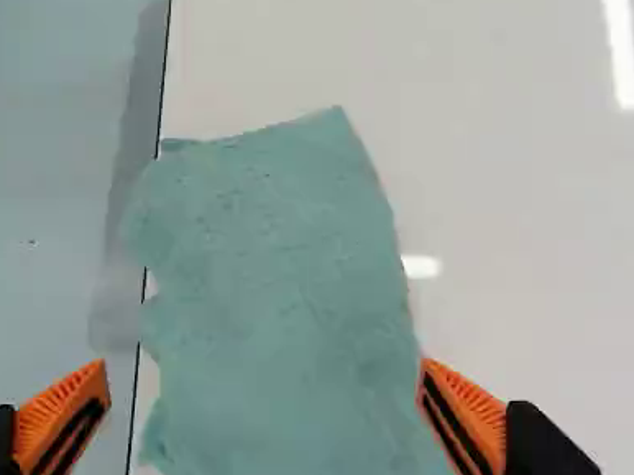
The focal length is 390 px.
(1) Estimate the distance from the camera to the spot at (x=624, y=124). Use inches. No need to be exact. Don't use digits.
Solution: ten inches
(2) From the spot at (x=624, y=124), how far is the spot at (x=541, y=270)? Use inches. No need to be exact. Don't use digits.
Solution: four inches
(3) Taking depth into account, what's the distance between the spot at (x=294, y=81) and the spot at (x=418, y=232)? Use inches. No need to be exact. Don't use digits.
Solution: five inches
